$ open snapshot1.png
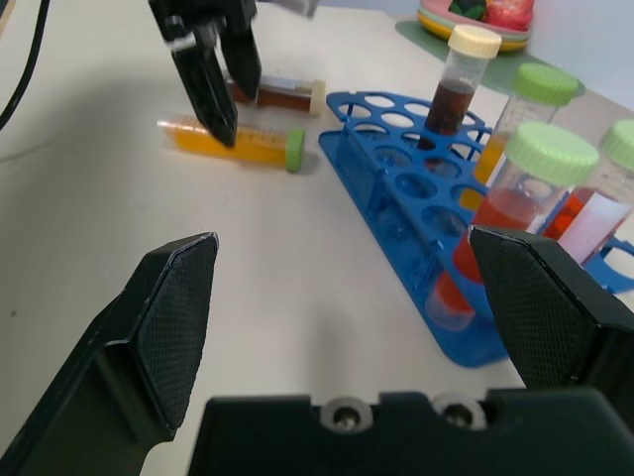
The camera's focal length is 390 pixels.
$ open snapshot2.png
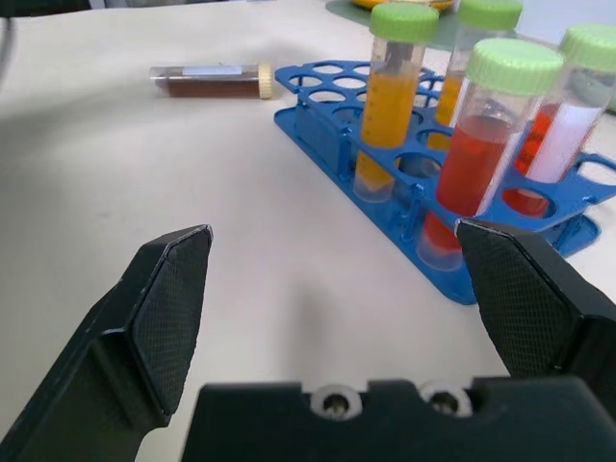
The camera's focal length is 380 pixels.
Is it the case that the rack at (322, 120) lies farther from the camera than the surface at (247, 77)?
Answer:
no
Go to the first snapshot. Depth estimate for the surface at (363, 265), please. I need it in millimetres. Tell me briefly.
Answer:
Roughly 248 millimeters.
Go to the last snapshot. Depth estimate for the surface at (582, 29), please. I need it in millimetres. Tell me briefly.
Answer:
Somewhere near 171 millimeters.
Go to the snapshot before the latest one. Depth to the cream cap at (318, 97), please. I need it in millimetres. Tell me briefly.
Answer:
The camera is 385 millimeters from the cream cap at (318, 97).
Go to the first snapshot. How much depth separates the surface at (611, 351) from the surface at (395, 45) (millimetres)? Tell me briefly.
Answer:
Roughly 538 millimeters farther from the camera.
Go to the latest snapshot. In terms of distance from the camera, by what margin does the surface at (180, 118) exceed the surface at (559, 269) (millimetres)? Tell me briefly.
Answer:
It's 263 millimeters deeper.
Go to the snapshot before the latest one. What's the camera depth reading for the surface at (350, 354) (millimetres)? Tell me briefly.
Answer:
About 199 millimeters from the camera.
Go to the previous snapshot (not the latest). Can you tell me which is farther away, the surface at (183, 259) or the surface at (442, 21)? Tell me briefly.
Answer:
Probably the surface at (442, 21).
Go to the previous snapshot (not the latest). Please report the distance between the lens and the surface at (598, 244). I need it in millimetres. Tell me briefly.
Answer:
Close to 202 millimeters.
